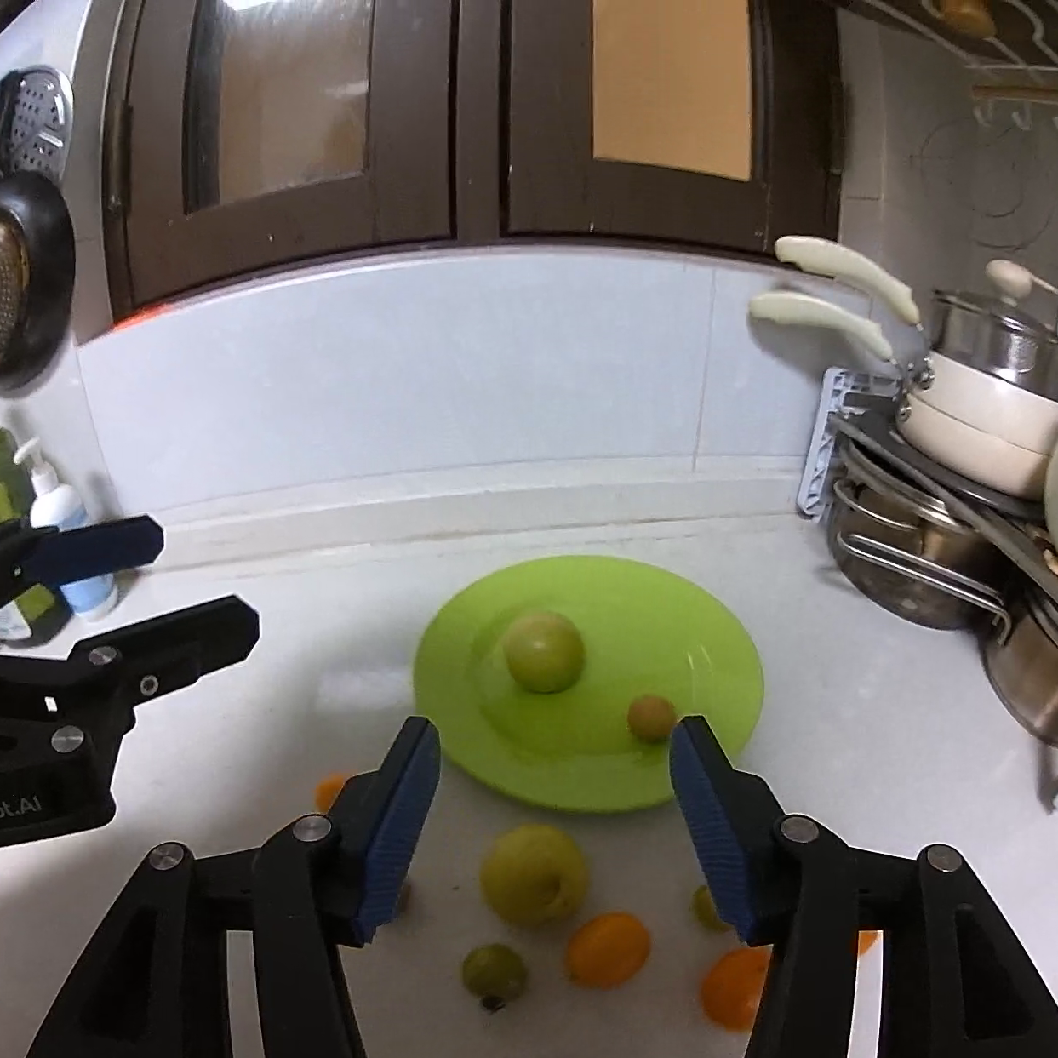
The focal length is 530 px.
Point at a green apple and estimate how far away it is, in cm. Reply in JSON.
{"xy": [535, 873], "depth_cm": 18.8}
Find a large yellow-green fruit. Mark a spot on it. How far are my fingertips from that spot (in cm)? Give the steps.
Where the fingertips would meet: at (560, 729), depth ≈ 12.9 cm
Large yellow-green fruit: at (545, 647), depth ≈ 30.4 cm
Ahead = object depth − fingertip depth = 30.4 − 12.9 = 17.5 cm
Right of the fingertips ≈ -0.7 cm
Down from the fingertips ≈ 0.0 cm
Total distance = √(ahead² + right² + down²) = √(17.5² + (-0.7)² + 0.0²) = 17.5 cm
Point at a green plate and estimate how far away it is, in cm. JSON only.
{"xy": [654, 631], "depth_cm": 36.4}
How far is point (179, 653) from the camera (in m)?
0.100
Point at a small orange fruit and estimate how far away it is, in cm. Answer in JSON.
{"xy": [611, 946], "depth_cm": 17.6}
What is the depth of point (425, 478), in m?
0.451
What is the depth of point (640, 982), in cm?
18.2
